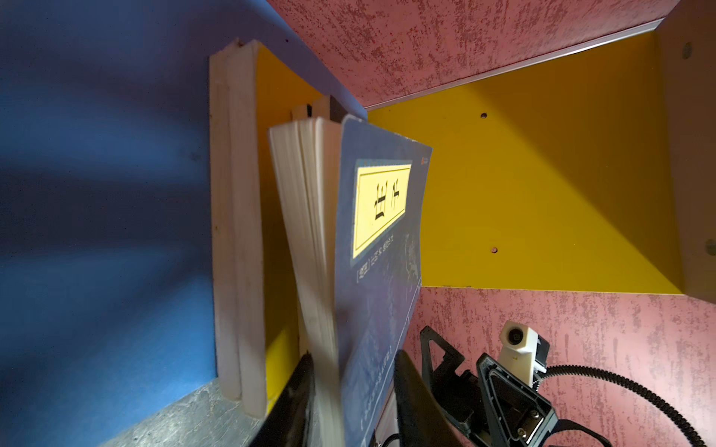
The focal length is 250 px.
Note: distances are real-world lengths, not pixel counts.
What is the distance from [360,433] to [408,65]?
590 millimetres

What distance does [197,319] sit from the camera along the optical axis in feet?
0.354

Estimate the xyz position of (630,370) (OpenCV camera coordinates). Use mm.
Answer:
(611, 309, 558)

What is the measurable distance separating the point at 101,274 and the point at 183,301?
29 mm

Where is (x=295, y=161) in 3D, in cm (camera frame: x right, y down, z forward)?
(-1.8, -1.7, 7.5)

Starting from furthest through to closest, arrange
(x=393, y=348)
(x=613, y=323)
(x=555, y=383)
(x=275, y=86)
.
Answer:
(x=555, y=383) > (x=613, y=323) > (x=393, y=348) > (x=275, y=86)

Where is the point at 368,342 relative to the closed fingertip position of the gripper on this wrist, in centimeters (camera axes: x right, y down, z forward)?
(0.7, 0.0, 2.0)

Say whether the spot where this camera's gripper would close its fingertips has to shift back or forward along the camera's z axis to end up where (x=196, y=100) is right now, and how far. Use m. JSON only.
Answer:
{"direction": "forward", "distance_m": 0.020}

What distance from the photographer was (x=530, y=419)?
23.3 cm

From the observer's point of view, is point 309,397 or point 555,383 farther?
point 555,383

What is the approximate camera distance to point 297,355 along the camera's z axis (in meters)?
0.118

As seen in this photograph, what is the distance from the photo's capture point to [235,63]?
0.104 metres

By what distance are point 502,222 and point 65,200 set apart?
11.39 inches

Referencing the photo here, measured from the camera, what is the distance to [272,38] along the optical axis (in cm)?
16.4

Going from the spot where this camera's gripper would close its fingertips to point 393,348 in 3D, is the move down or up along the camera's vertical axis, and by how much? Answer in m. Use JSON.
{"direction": "down", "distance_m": 0.023}

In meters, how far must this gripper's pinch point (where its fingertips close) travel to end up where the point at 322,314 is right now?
0.026

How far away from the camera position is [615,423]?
0.575 metres

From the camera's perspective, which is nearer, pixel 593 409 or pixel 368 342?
pixel 368 342

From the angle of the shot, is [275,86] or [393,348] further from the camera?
[393,348]

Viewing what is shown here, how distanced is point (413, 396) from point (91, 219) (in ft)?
0.364

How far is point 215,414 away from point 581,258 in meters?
0.379

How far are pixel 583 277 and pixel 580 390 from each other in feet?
1.981

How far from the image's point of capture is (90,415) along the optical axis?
0.077 m

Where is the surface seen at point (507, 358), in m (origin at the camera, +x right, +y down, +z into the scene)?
(0.190, 0.160, 0.314)

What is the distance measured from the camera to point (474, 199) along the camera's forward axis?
25.9cm

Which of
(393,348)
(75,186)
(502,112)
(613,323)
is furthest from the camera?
(613,323)

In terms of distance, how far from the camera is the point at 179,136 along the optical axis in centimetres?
10.6
